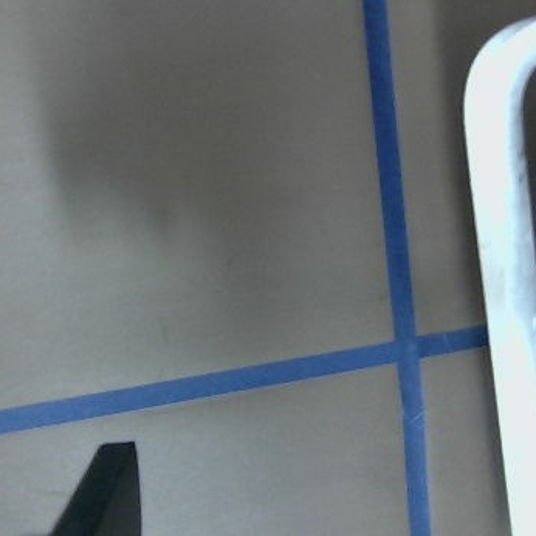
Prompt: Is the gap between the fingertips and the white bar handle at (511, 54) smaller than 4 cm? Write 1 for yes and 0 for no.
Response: 0

